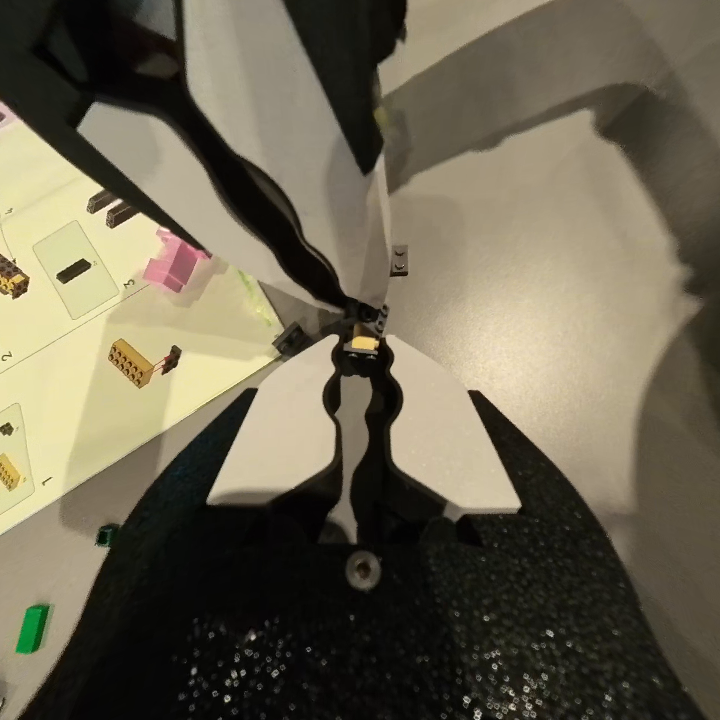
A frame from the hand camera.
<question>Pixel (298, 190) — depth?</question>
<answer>8 cm</answer>
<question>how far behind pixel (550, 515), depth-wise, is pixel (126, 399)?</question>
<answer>10 cm</answer>
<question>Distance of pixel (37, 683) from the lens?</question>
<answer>13 cm</answer>
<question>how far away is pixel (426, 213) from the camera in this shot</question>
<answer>17 cm</answer>
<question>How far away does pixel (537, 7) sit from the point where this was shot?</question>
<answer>20 cm</answer>
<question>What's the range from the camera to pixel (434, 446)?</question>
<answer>8 cm</answer>
